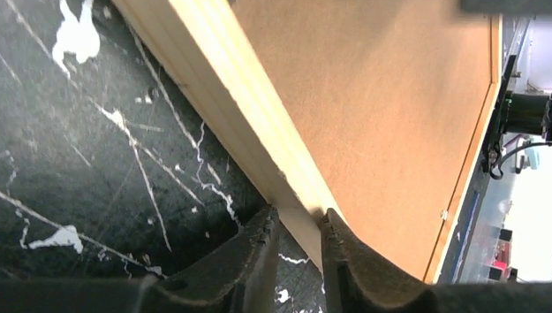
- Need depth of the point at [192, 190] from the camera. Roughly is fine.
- 0.12 metres
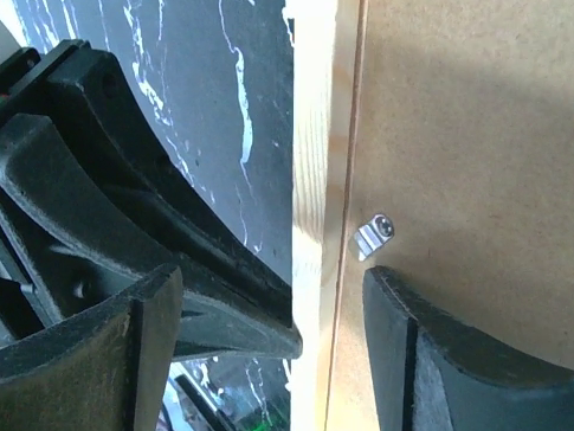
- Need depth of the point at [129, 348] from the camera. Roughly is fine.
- 0.10 metres
